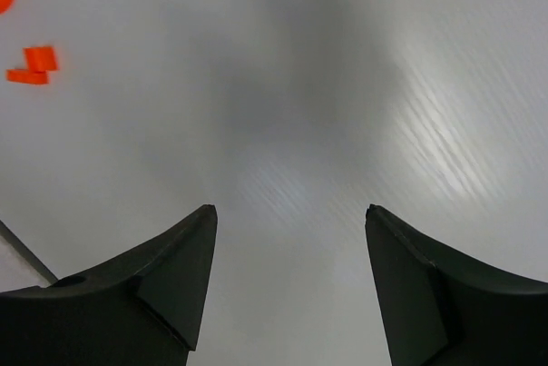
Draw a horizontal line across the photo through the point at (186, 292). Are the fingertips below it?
No.
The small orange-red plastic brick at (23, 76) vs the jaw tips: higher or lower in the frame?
Higher.
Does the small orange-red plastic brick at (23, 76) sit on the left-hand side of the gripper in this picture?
Yes.
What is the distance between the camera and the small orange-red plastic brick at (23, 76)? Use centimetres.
23.9
